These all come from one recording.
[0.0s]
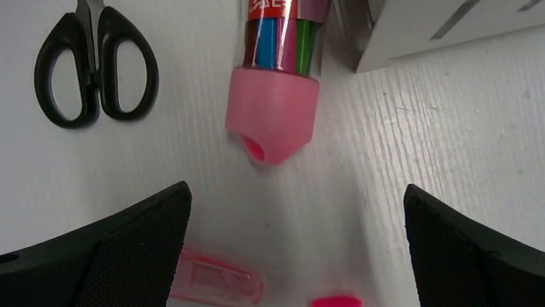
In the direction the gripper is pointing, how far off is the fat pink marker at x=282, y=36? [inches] Around 2.4 inches to go.
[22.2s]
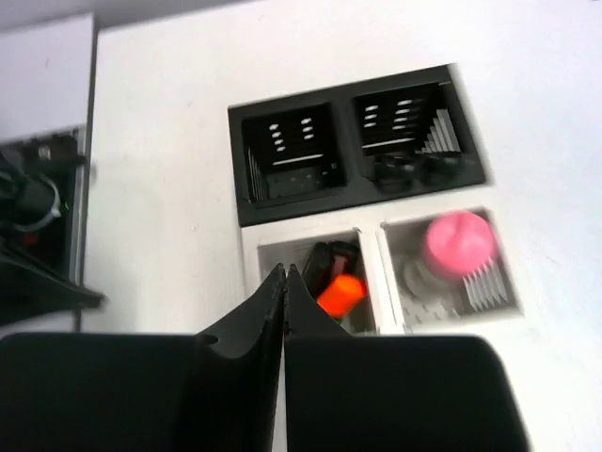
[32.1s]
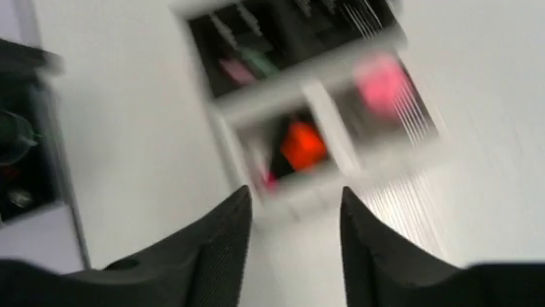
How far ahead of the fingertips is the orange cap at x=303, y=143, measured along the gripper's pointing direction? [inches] The orange cap at x=303, y=143: 5.8 inches.
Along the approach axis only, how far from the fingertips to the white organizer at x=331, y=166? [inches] Still 5.0 inches.
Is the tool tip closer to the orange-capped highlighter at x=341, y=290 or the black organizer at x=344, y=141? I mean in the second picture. The orange-capped highlighter is nearer.
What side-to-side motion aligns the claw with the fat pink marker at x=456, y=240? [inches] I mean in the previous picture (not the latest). Just about 4.1 inches to the right.
